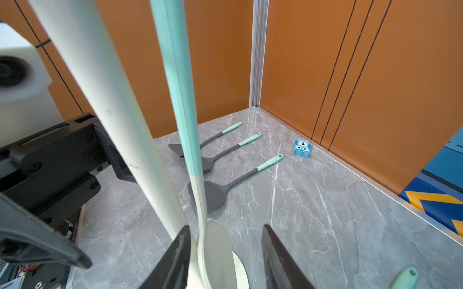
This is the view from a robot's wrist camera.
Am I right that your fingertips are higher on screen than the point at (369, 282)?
Yes.
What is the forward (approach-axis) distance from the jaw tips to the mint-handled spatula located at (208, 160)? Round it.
39 cm.
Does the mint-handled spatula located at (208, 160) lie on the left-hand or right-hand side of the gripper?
Left.
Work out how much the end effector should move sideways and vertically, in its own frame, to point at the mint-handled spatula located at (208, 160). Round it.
6 cm to the left, 20 cm down.
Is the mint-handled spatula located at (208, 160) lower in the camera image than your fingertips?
No.
